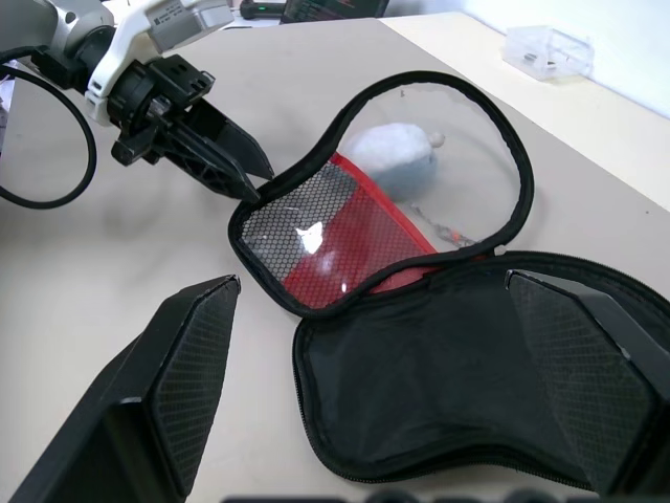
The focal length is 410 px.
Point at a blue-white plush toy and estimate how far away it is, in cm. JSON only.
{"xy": [394, 152], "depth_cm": 34.7}
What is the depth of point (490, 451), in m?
0.20
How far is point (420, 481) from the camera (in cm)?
20.5
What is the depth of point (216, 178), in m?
0.27
